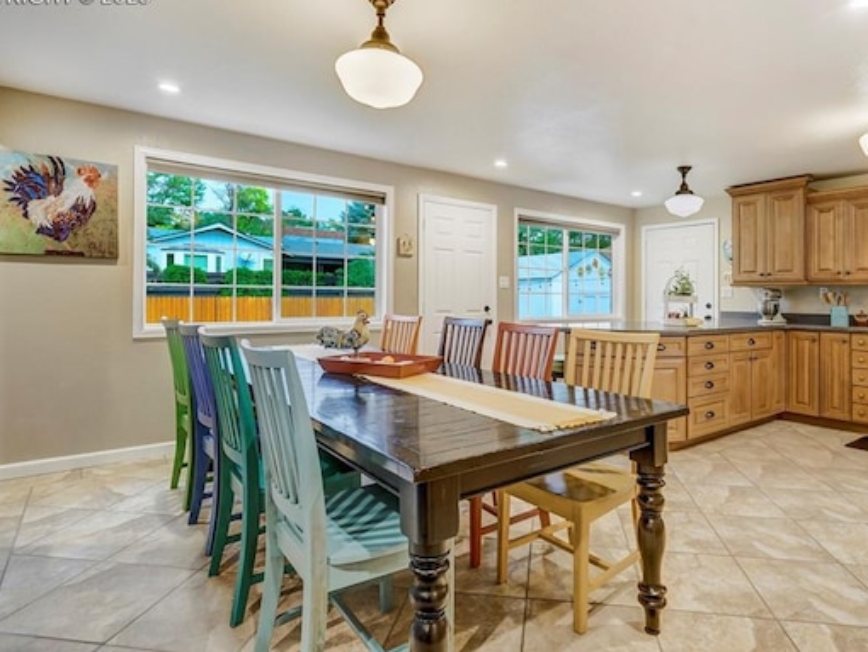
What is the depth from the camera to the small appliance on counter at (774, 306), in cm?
521.1
